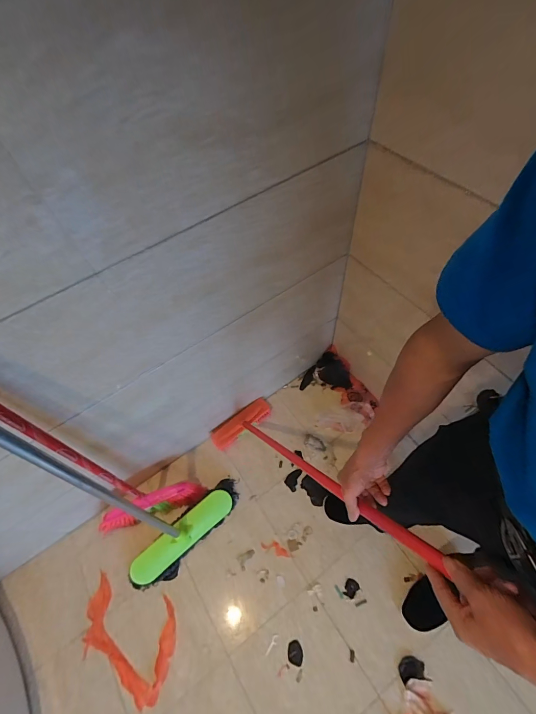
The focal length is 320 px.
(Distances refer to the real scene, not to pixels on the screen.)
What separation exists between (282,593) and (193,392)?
0.67 meters

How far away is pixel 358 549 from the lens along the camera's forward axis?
39.94 inches

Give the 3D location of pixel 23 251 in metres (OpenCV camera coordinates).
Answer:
(-0.321, -0.139, 0.418)

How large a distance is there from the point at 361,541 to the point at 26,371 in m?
1.03

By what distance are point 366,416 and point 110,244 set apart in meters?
1.02

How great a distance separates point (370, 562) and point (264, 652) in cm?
39.5

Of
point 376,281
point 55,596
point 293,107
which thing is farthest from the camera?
point 55,596

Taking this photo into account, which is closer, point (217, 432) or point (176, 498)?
point (176, 498)

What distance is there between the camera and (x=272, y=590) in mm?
969

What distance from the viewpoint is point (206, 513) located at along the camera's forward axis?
1.05 metres

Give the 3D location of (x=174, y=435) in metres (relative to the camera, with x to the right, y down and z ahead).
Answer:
(-0.311, 0.262, 1.058)

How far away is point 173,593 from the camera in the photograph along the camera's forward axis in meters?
0.97

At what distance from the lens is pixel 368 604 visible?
36.83 inches

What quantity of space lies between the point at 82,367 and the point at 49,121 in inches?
16.25

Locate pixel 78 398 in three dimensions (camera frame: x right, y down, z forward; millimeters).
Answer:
(-393, 86, 660)

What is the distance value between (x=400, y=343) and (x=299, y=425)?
49.0 centimetres

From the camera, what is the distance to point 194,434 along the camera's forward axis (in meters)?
1.14

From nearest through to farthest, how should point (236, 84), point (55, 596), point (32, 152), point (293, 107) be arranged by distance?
point (32, 152) → point (236, 84) → point (293, 107) → point (55, 596)

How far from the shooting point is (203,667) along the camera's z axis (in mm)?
893

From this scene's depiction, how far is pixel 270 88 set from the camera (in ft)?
1.43

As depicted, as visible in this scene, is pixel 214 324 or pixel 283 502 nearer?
pixel 214 324

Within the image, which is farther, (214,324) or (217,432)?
(217,432)

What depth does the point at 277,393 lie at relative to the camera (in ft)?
4.27
